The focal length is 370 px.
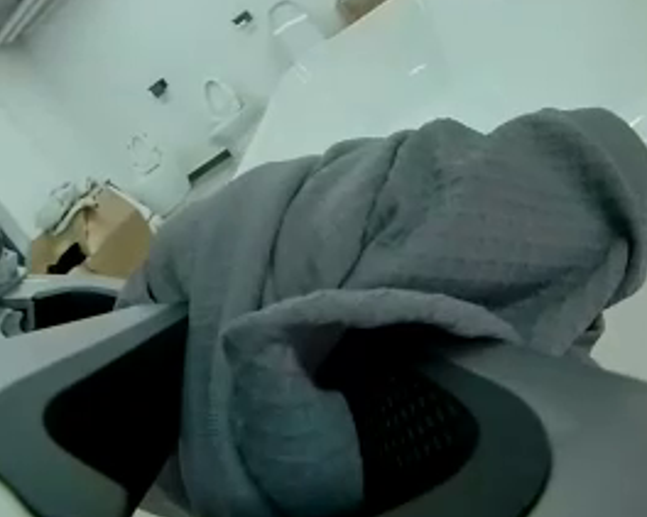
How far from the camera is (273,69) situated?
3.103 m

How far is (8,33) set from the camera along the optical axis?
2.424 m

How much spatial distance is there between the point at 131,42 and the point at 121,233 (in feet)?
8.100

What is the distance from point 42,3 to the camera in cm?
240.2

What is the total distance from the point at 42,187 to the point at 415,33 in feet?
10.848

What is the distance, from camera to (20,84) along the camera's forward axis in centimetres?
275.6

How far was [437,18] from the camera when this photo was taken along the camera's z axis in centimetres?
98.5

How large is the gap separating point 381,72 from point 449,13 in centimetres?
29.8

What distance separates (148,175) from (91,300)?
3576mm

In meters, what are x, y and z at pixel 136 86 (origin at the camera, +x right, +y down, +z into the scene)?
(-1.901, -1.646, 3.161)

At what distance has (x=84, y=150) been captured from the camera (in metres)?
3.381

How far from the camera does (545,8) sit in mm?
555

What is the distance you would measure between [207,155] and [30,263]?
7.577ft

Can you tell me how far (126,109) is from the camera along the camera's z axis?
129.47 inches

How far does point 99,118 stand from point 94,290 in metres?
4.152

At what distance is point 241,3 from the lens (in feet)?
8.965

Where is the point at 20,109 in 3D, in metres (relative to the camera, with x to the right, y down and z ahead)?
(-2.946, -1.255, 2.701)

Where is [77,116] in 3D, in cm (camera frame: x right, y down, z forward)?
(-269.6, -140.3, 330.9)
